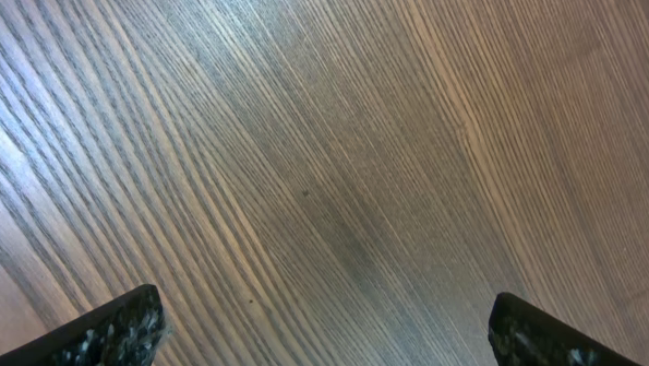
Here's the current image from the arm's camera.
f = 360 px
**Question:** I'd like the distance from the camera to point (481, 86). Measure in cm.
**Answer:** About 19.3 cm.

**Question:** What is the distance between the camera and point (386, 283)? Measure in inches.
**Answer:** Point (386, 283) sits about 7.9 in away.

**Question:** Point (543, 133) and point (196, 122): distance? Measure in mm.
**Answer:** Somewhere around 193 mm.

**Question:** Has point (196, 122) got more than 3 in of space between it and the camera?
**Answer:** yes

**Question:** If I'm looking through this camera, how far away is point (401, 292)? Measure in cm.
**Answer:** Close to 20.4 cm.

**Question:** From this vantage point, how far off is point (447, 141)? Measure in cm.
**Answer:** Around 19.5 cm.

